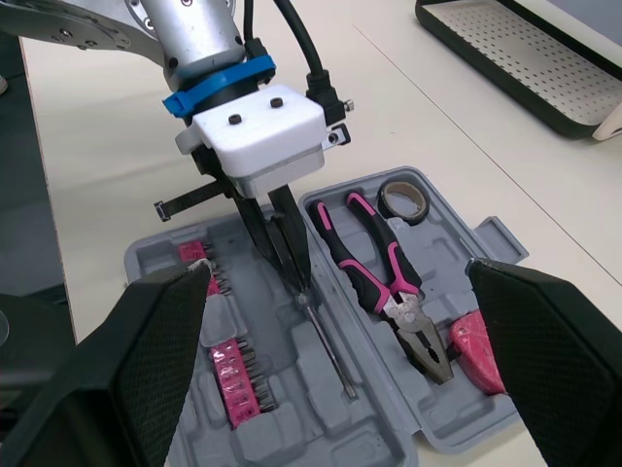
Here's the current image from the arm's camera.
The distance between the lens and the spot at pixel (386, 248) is 27.8 cm.
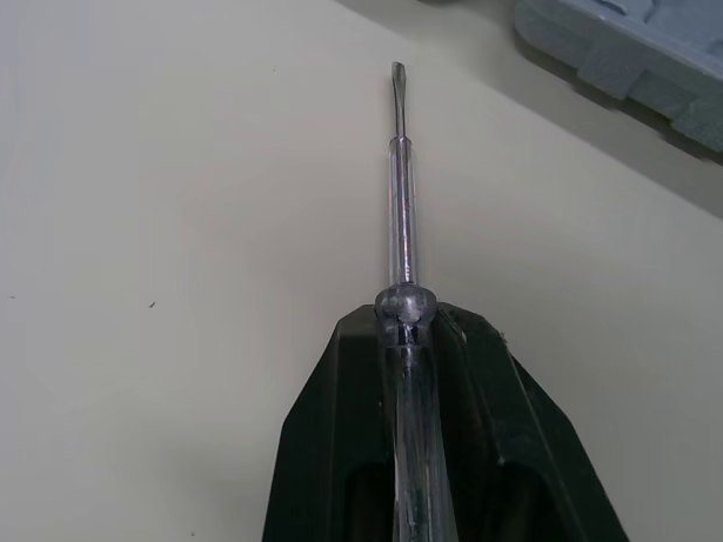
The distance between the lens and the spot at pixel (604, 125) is 11.3 cm.
